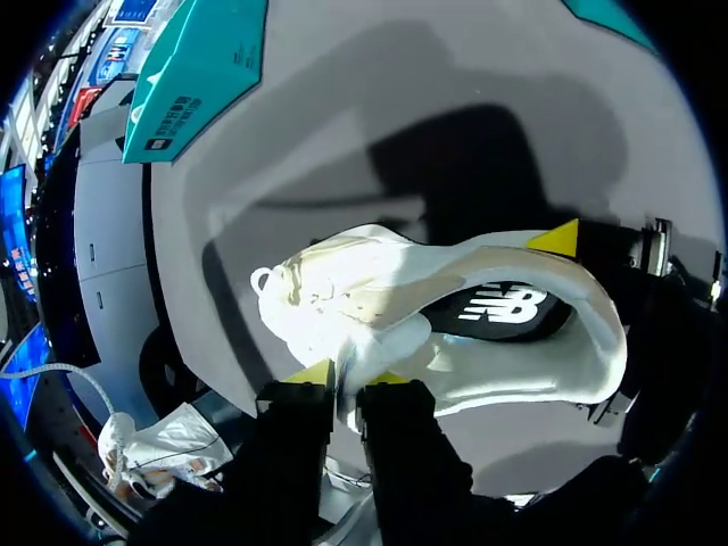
Q: I want to know how far point (259, 347) is from the camera.
(a) 21.5in
(b) 13.6in
(c) 34.1in
A: (b) 13.6in
Q: closer one? point (358, 143) / point (269, 185)
(a) point (358, 143)
(b) point (269, 185)
A: (a) point (358, 143)
Q: camera to point (362, 156) distance pls
(a) 4.2in
(b) 7.9in
(c) 1.2in
(d) 2.2in
A: (b) 7.9in
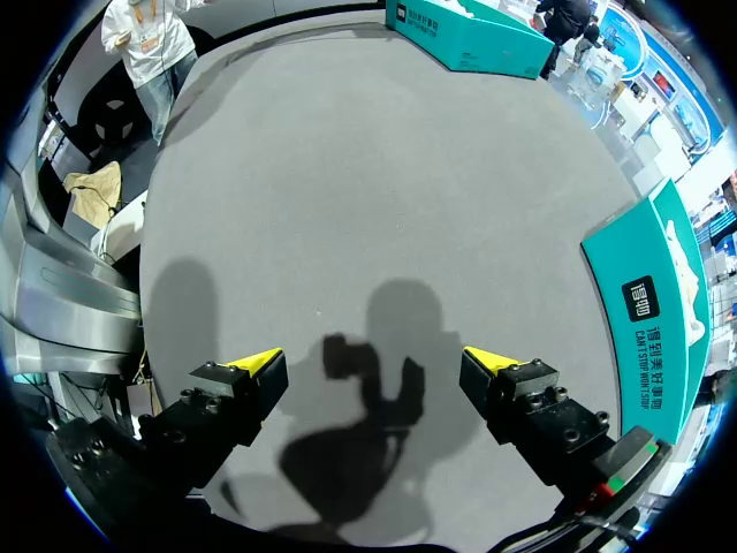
Q: I want to know how far point (221, 105) is from the camera.
(a) 40.7in
(b) 23.0in
(c) 13.0in
(d) 7.4in
A: (c) 13.0in
Q: closer one? point (253, 96) / point (538, 388)
(a) point (538, 388)
(b) point (253, 96)
A: (a) point (538, 388)
Q: camera to point (317, 235) distance pls
(a) 9.9in
(b) 4.4in
(c) 6.6in
(d) 3.0in
A: (a) 9.9in
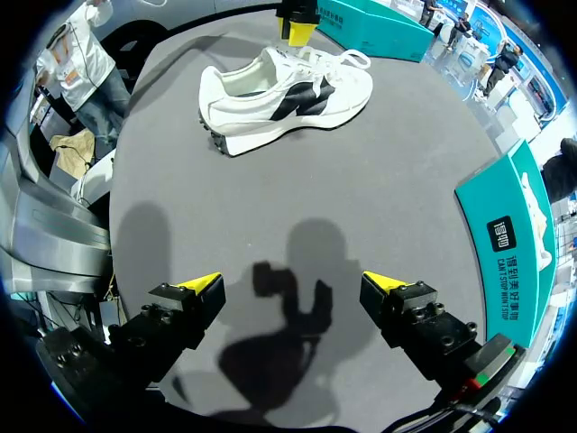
Q: I want to know how far point (341, 346) is from the camera.
(a) 7.4in
(b) 4.2in
A: (a) 7.4in
Q: closer one? point (208, 308) / point (275, 325)
(a) point (208, 308)
(b) point (275, 325)
A: (a) point (208, 308)
Q: camera to point (285, 76) distance pls
(a) 2.4in
(b) 7.4in
(c) 5.1in
(d) 3.5in
A: (b) 7.4in
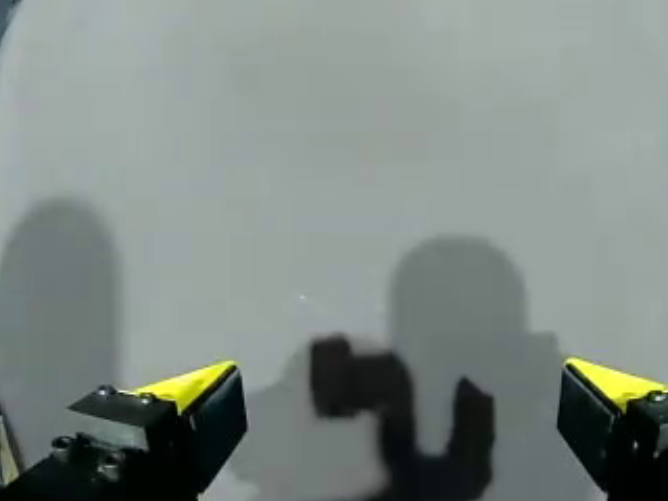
Q: I want to know how far point (134, 428) is from the camera.
(a) 0.7in
(b) 2.8in
(c) 1.4in
A: (b) 2.8in
Q: closer one? point (537, 1) / point (197, 462)
(a) point (537, 1)
(b) point (197, 462)
A: (b) point (197, 462)
Q: camera to point (422, 3) distance pls
(a) 10.6in
(b) 6.1in
A: (a) 10.6in
